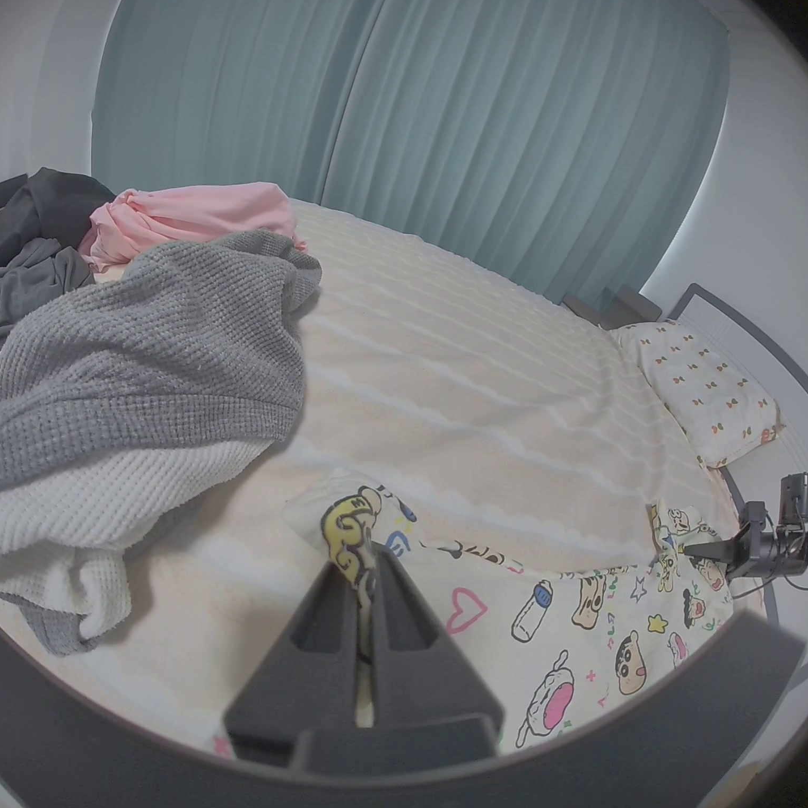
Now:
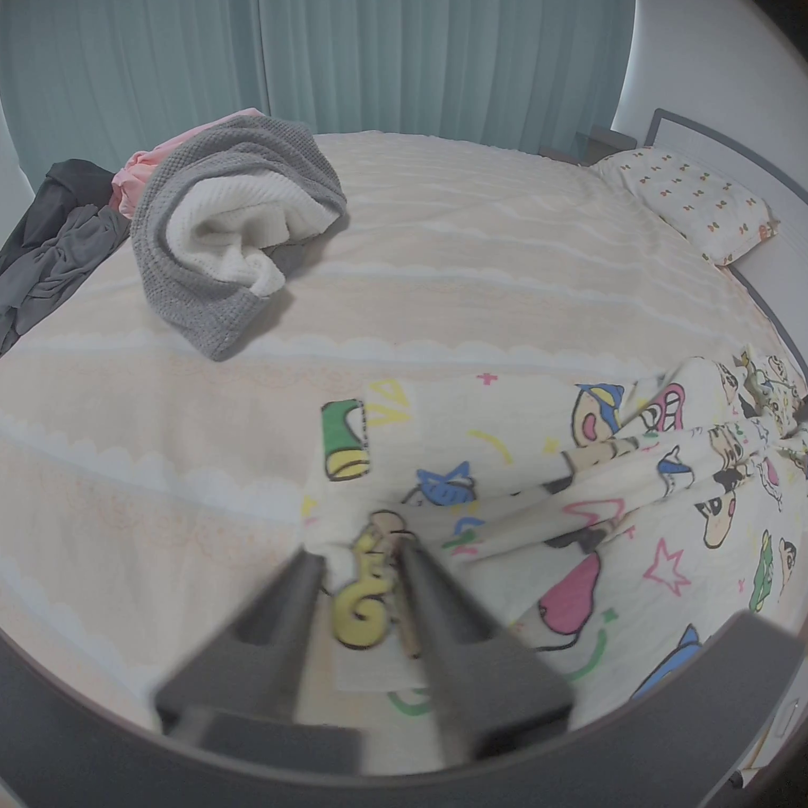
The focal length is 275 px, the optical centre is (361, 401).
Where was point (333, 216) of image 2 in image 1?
[263, 446]
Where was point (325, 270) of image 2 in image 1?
[211, 557]
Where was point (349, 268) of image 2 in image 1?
[241, 570]
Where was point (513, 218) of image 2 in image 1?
[516, 463]
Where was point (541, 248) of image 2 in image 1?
[529, 544]
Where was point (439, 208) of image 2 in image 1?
[427, 430]
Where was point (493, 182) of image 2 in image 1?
[511, 365]
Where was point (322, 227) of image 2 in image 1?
[232, 476]
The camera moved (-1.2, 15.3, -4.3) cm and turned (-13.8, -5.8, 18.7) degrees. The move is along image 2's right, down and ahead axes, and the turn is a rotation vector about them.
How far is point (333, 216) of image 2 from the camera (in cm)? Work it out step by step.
In image 1: (263, 446)
Lens distortion: too large to triangulate
Depth by eye: about 19.7 cm
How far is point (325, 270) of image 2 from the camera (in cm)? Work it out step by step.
In image 1: (211, 557)
Lens distortion: too large to triangulate
Depth by eye: about 17.7 cm
